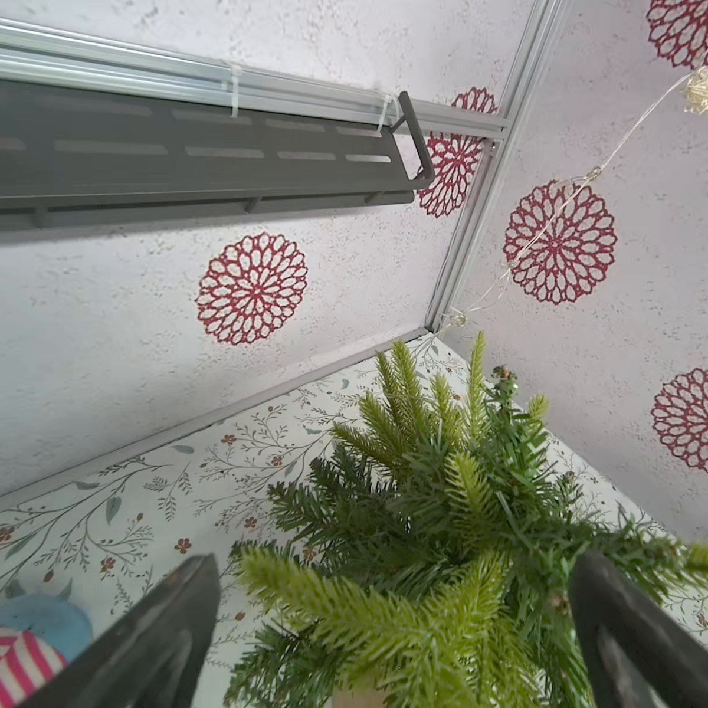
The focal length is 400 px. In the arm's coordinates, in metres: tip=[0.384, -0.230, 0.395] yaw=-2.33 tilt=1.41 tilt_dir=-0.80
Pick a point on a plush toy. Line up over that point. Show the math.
Plush toy: pixel (20, 645)
Where the gripper would land: (358, 670)
Error right in the picture ≈ -0.222 m
Error up in the picture ≈ 0.070 m
Picture right, in the arm's axes = (cos(yaw), sin(yaw)) = (cos(-2.33), sin(-2.33)) = (-0.688, -0.725)
Picture up, in the arm's axes = (-sin(yaw), cos(yaw)) = (0.725, -0.688)
Move = error right * picture right + error up * picture up = -0.222 * (-0.688, -0.725) + 0.070 * (0.725, -0.688) = (0.203, 0.113) m
Goal = tip + move = (0.384, -0.230) + (0.203, 0.113) = (0.587, -0.117) m
Distance to move = sqrt(0.203^2 + 0.113^2) = 0.232 m
Lined up already (within 0.02 m)? 0.232 >= 0.02, so no
